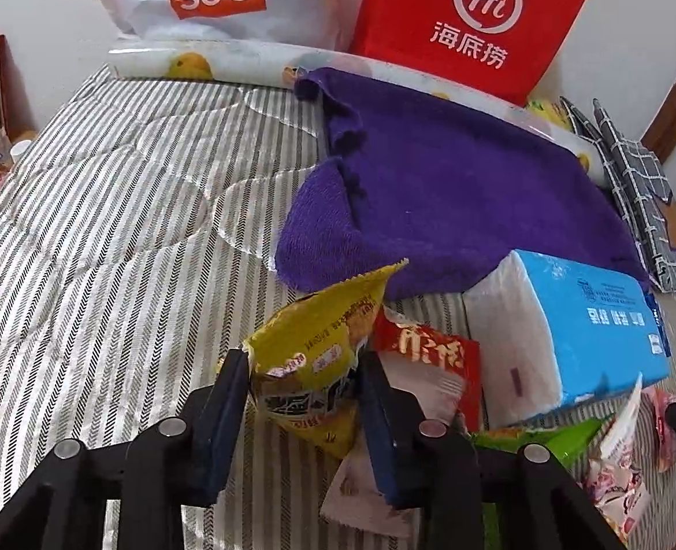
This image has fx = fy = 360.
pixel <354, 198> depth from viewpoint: 23.4 cm
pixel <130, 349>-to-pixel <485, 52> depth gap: 18.4 cm
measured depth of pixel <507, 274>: 17.9 cm
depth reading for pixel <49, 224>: 16.5 cm
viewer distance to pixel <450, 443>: 7.3 cm
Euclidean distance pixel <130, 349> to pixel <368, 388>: 11.5 cm
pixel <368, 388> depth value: 10.1 cm
